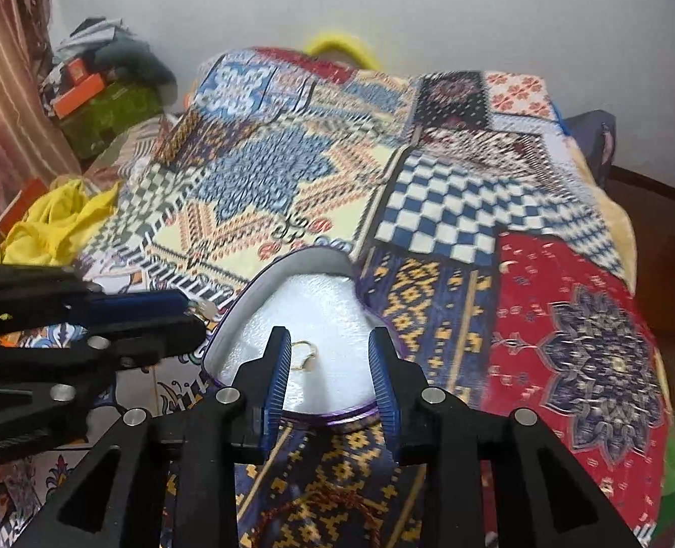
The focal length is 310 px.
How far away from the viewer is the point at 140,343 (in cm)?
10.1

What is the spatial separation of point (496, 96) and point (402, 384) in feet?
1.87

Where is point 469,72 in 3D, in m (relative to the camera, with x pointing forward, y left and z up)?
(0.510, -0.283, 0.417)

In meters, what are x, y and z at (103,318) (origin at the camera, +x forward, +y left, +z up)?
(0.101, 0.096, -0.020)

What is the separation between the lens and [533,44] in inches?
30.94

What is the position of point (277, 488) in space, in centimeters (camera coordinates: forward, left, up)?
(12.6, 2.8, -10.7)

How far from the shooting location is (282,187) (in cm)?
24.3

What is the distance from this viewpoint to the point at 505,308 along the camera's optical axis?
16.6 centimetres

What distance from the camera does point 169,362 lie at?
18.0 centimetres

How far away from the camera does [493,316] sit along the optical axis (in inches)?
6.48

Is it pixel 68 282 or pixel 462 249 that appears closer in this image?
pixel 68 282

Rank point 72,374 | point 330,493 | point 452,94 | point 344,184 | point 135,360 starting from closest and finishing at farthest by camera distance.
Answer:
point 72,374, point 135,360, point 330,493, point 344,184, point 452,94

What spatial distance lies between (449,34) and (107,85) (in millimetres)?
1548

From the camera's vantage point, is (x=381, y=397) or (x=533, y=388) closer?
(x=381, y=397)

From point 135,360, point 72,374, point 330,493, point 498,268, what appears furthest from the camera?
point 498,268

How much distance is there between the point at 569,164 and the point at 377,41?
1.02m

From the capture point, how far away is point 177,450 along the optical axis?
62mm

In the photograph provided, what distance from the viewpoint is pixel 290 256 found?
18.2cm

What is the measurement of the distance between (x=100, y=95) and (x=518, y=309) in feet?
5.54

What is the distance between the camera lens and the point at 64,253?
393mm

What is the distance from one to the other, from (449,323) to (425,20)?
1246mm

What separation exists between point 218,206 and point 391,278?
159mm

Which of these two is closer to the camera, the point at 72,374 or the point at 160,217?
the point at 72,374
